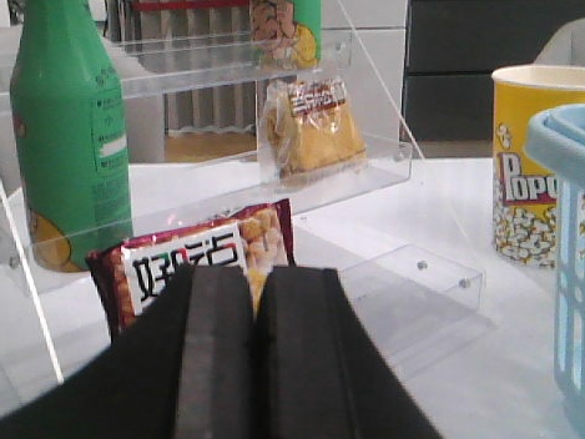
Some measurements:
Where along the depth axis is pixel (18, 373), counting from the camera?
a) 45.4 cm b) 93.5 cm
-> a)
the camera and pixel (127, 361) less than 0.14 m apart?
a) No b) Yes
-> b)
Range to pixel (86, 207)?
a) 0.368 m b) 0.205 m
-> a)
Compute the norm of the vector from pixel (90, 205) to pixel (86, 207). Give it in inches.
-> 0.1 in.
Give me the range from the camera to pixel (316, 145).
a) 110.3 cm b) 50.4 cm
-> b)
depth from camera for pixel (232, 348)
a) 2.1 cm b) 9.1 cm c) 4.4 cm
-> b)
